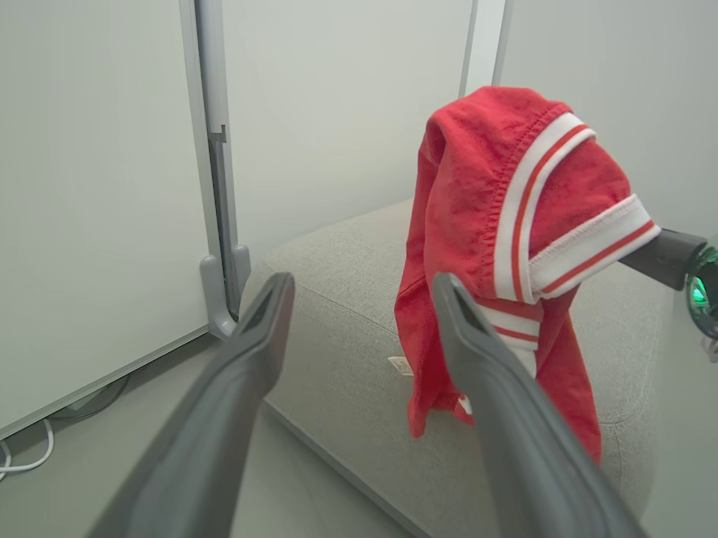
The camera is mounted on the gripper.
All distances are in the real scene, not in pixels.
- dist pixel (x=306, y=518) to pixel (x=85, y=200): 593 millimeters
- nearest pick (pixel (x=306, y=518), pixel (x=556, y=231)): pixel (x=556, y=231)
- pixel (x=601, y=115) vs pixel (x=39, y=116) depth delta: 627 millimeters
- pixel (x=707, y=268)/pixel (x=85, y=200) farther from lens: pixel (x=85, y=200)
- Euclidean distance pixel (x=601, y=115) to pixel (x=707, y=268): 1281 millimeters
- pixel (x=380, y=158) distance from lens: 1138 millimeters
